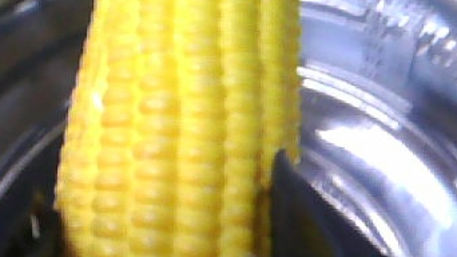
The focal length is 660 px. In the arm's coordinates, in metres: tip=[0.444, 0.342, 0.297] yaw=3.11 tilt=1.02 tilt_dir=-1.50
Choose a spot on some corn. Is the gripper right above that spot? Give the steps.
Corn: pixel (183, 111)
Spot straight below the gripper: (165, 231)
Offset right in the picture ≈ 0.007 m
Offset up in the picture ≈ 0.009 m
Picture right, in the arm's axes = (cos(yaw), sin(yaw)) = (cos(3.11), sin(3.11)) = (-1.000, 0.032)
Picture up, in the arm's axes = (-sin(yaw), cos(yaw)) = (-0.032, -1.000)
Move = offset right × picture right + offset up × picture up = 0.007 × (-1.000, 0.032) + 0.009 × (-0.032, -1.000) = (-0.007, -0.009) m
Target = tip + move = (0.444, 0.342) + (-0.007, -0.009) = (0.437, 0.333) m
Distance to move = √((-0.007)² + (-0.009)²) = 0.011 m
Lined up (within 0.02 m)? 0.011 < 0.02, so yes
